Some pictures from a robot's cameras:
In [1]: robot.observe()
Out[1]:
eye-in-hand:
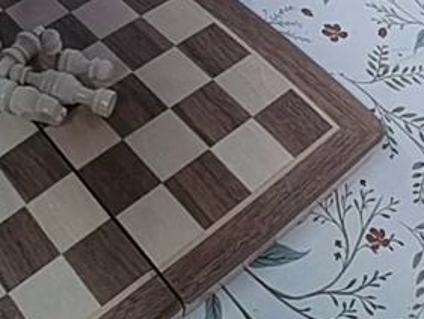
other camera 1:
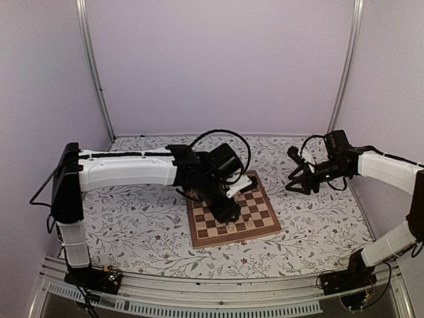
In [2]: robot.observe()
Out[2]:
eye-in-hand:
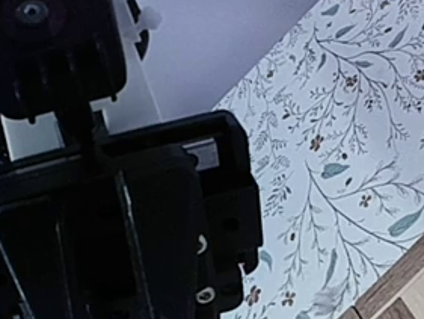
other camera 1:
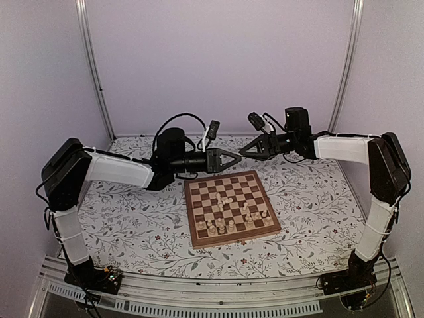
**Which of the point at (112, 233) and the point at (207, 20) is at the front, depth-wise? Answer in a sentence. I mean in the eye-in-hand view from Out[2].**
The point at (112, 233) is nearer the lens.

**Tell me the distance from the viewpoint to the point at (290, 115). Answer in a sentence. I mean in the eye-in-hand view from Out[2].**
Its depth is about 57.7 cm.

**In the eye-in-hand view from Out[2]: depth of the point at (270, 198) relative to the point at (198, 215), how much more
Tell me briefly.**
Around 38.5 cm, I think.

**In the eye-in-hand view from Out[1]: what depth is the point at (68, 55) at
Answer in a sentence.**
The point at (68, 55) sits about 25.4 cm away.

